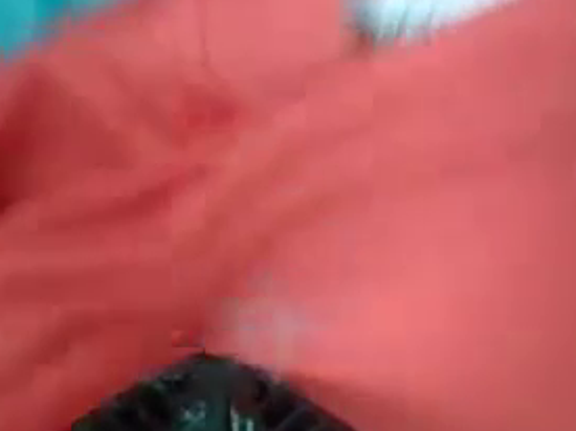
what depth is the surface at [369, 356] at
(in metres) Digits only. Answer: 0.131
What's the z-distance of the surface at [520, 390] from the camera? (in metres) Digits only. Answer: 0.132
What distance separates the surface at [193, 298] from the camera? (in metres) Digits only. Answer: 0.131
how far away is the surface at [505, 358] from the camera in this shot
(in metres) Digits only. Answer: 0.131
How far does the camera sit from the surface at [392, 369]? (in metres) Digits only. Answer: 0.131
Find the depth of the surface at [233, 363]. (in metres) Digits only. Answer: 0.131
